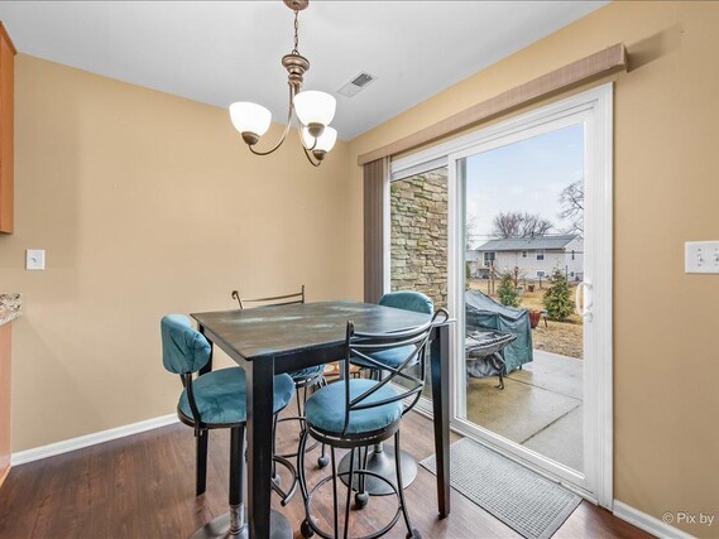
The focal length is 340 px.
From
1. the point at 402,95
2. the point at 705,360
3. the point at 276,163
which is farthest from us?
the point at 276,163

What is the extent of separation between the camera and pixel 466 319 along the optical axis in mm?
2462

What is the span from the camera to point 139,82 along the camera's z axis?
2507mm

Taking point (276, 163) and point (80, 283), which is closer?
point (80, 283)

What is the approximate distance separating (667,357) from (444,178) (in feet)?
5.74

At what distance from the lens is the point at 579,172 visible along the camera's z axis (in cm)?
179

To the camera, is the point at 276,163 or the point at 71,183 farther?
the point at 276,163

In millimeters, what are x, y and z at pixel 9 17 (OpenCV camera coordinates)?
(-1840, -1334, 1892)

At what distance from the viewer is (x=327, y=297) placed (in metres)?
3.48

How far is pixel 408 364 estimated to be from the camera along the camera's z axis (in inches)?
52.5

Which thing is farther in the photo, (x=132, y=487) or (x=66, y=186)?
(x=66, y=186)

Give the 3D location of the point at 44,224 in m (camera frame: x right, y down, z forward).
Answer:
(-1.99, -0.29, 2.26)

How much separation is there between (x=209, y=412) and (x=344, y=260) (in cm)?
237

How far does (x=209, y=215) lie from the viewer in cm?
281

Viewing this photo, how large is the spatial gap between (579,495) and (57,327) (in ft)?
10.7

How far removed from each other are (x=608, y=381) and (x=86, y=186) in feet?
10.9

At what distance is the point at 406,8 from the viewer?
1729mm

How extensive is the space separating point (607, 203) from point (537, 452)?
57.9 inches

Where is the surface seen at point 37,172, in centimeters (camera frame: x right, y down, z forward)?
(-201, -61, 224)

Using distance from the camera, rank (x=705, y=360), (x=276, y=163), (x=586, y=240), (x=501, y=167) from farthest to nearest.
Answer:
1. (x=276, y=163)
2. (x=501, y=167)
3. (x=586, y=240)
4. (x=705, y=360)

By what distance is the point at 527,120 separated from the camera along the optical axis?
6.38 feet

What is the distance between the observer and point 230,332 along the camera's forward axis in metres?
1.47

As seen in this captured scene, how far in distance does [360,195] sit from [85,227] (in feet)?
7.11
